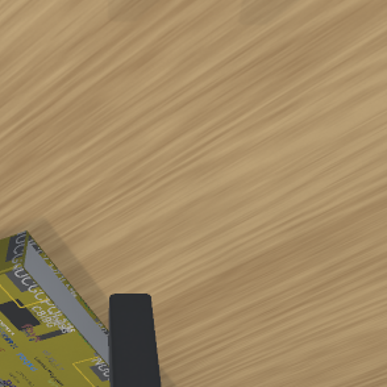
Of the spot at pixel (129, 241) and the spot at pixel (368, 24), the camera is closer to the spot at pixel (368, 24).
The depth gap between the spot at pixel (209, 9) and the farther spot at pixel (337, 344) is 12 cm.
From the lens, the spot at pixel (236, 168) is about 21 cm away.
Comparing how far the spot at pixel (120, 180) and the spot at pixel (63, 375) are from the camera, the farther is the spot at pixel (63, 375).
